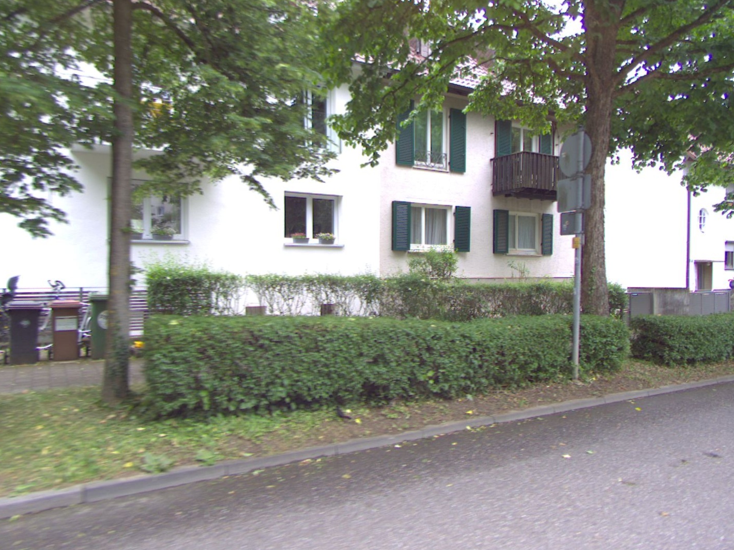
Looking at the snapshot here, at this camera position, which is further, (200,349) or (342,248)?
(342,248)

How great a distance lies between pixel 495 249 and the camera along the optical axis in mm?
17089

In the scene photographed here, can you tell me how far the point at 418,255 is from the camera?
15.2 m

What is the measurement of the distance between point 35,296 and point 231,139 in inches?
263

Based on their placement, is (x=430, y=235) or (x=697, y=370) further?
(x=430, y=235)

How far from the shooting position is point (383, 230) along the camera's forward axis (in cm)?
1452

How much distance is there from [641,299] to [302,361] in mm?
14702

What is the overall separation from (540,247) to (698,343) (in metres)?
9.41

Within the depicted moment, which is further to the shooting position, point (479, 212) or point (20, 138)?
point (479, 212)

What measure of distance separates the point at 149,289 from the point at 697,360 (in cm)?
942

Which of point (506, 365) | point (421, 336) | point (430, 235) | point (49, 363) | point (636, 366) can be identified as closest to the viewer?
point (421, 336)

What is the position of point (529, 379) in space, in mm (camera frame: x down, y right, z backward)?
(1336, 2142, -6992)

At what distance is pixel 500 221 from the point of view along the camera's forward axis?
16996 millimetres

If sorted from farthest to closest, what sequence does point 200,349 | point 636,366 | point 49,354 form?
point 636,366 → point 49,354 → point 200,349

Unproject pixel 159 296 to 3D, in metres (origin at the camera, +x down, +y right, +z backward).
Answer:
(0.34, -3.47, -8.21)

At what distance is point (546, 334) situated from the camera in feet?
22.8

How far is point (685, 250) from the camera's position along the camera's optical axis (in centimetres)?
2369

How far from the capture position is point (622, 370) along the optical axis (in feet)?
25.7

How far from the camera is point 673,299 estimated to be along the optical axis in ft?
57.3

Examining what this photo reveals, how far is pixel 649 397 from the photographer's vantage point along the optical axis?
22.5 feet

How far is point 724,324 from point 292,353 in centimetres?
847

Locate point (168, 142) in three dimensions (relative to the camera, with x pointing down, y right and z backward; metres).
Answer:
(-1.38, -2.15, -5.35)

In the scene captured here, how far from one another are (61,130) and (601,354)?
7408 mm
